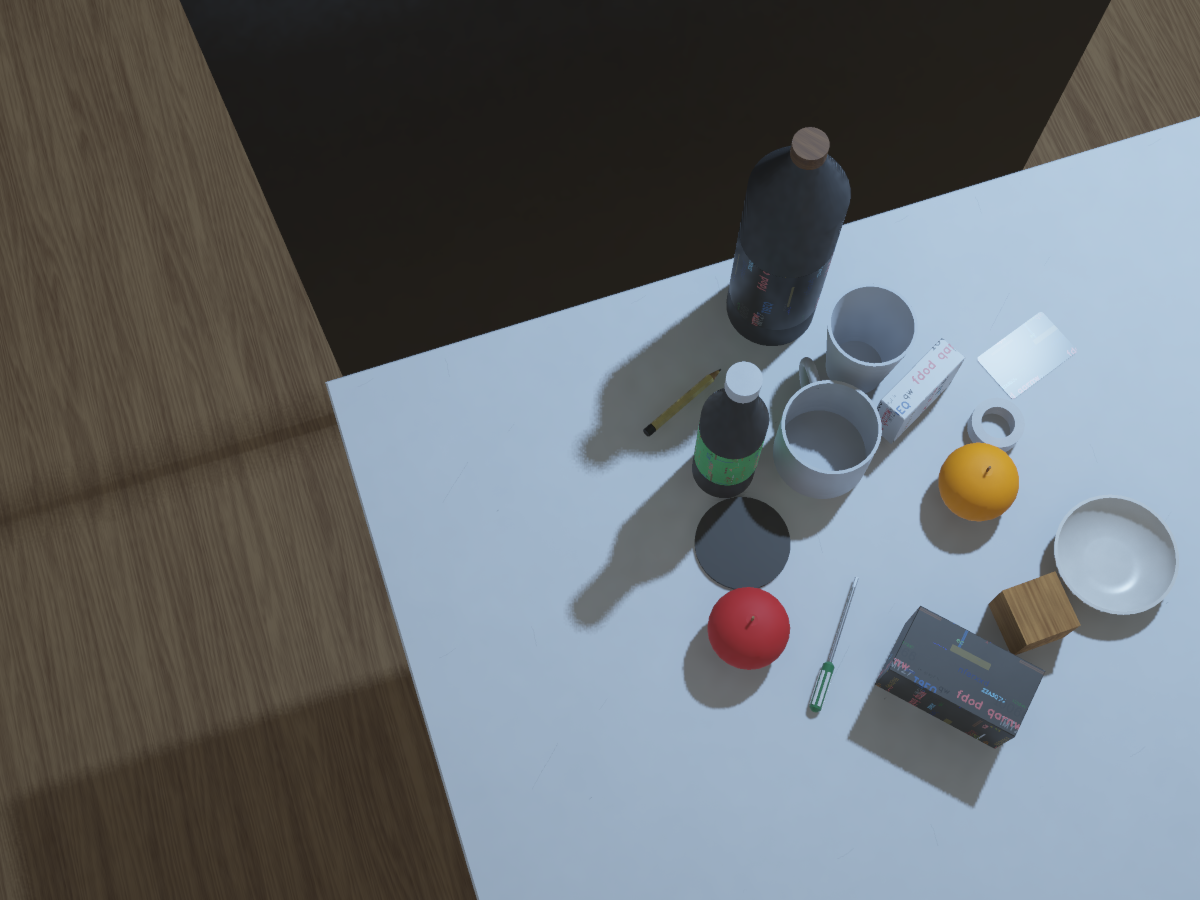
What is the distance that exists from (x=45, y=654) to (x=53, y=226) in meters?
0.679

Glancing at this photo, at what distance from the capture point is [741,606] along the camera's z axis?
1343 millimetres

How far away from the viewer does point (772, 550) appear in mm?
1424

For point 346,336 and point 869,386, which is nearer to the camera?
point 869,386

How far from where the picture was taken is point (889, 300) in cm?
141.6

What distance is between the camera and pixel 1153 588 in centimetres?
140.2

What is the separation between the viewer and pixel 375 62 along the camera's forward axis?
1.469 metres

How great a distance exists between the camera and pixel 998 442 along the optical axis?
1.443m

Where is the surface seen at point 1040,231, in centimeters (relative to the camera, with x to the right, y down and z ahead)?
(44.6, -22.1, 153.8)

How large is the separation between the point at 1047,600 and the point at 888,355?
27.8 cm

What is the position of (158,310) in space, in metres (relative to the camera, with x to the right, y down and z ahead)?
(-0.676, -0.214, 2.325)

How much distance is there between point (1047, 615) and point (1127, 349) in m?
0.308

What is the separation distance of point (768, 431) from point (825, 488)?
8.9 cm

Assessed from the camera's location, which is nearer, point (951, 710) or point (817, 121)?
point (951, 710)

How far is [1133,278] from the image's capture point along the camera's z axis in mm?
1520

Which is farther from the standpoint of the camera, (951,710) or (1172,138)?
(1172,138)

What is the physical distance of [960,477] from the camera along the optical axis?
4.553 feet

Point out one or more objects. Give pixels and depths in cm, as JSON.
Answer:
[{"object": "card", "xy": [1026, 355], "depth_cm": 149.2}, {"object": "bottle", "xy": [786, 239], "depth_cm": 128.3}]
